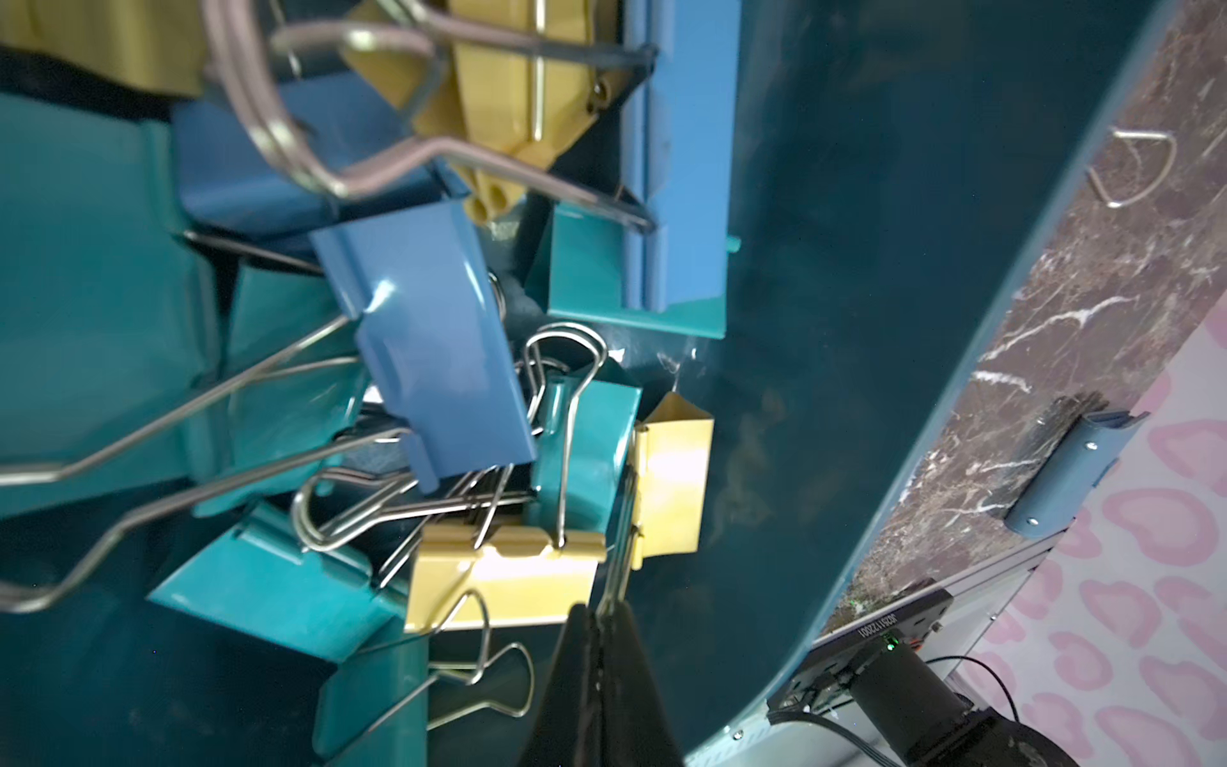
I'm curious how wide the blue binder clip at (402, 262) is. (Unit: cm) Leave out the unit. 2.5
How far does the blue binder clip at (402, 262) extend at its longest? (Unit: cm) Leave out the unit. 5.0
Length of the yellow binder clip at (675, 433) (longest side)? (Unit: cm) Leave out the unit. 5.1
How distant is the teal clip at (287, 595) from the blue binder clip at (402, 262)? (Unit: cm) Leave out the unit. 8.0
